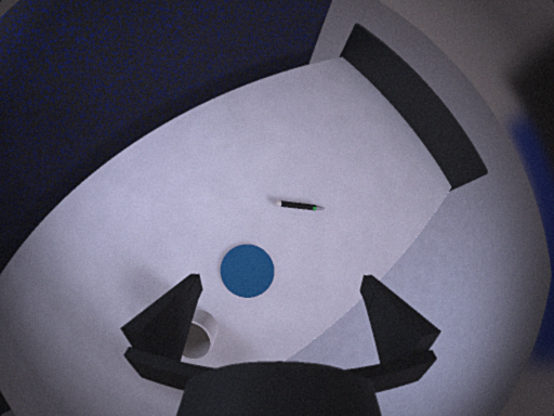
1. How far from the camera would you say the coaster at (x=247, y=271) is?
about 366mm
2. camera distance: pixel (x=322, y=183) less than the mug at (x=199, y=336)?
nope
3. Need the closer of pixel (x=122, y=139) and pixel (x=221, y=11) to the camera.
pixel (x=221, y=11)
